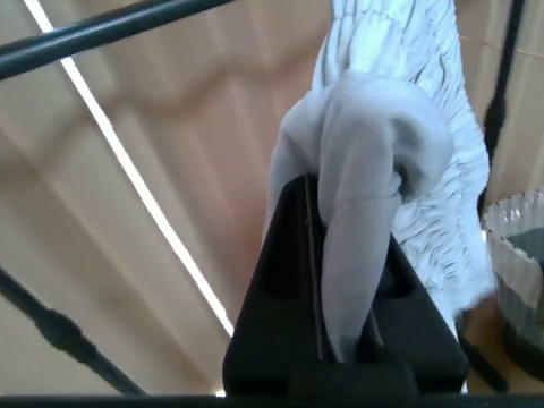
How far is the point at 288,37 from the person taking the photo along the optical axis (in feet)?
1.97

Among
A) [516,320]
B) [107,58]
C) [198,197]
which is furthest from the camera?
[516,320]

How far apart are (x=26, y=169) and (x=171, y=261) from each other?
296 mm

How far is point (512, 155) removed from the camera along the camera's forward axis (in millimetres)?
1081

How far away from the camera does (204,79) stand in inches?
22.83

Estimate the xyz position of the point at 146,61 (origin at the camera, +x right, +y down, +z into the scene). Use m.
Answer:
(-0.172, -0.197, 0.521)

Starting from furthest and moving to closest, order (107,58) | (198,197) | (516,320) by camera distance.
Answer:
1. (516,320)
2. (198,197)
3. (107,58)

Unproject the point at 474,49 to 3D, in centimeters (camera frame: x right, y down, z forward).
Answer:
(44.6, -34.2, 78.9)

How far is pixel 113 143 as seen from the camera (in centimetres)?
54.5

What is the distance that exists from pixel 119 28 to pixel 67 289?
0.49 m

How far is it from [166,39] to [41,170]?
0.26 m

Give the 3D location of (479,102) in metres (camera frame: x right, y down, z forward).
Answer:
(0.526, -0.258, 0.905)

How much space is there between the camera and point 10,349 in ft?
2.24

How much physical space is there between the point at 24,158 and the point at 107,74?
0.17 meters

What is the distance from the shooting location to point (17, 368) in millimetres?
707

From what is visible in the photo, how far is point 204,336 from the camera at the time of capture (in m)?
0.92

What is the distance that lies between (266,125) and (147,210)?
10.07 inches

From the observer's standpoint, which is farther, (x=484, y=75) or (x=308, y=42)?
(x=484, y=75)

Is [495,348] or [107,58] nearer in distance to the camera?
[107,58]

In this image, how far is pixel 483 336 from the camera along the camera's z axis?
3.772 ft

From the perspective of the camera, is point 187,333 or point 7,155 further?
point 187,333

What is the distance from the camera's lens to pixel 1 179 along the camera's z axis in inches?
20.38

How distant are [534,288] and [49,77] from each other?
0.99 meters
